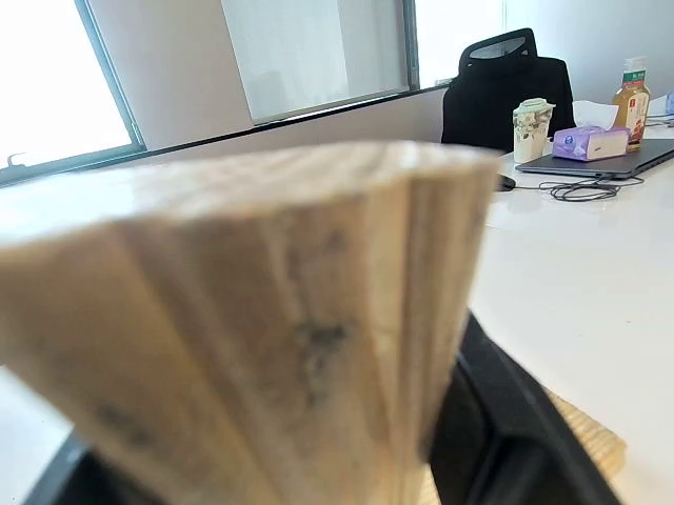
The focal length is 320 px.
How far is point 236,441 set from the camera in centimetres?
6.1

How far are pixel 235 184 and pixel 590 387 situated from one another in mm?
326

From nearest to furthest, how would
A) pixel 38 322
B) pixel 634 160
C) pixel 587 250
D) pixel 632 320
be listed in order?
pixel 38 322 → pixel 632 320 → pixel 587 250 → pixel 634 160

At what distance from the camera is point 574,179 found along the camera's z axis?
0.69 m

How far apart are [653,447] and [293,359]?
29.3cm

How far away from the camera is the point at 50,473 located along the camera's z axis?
4.9cm

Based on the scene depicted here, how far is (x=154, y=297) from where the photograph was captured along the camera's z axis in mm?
48

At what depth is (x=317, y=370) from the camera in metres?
0.06

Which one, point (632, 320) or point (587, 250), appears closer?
point (632, 320)

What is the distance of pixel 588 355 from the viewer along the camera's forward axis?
289mm

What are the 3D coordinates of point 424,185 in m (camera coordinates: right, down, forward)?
(0.016, -0.014, 0.052)

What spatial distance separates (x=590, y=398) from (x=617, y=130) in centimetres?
74.2

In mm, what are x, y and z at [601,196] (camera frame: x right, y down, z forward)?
(501, -136, 586)

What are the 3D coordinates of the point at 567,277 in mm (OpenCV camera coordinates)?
(295, 8, 396)

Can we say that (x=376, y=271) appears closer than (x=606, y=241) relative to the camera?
Yes

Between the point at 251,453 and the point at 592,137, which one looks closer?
the point at 251,453

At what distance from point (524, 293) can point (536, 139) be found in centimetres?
65.9

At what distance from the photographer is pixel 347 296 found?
0.181 feet

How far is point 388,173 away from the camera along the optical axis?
2.03 inches

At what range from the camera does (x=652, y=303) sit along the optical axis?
328mm

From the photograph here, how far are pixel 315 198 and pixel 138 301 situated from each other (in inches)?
1.21

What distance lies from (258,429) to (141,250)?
39 millimetres

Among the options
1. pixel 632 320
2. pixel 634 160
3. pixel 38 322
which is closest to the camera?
pixel 38 322
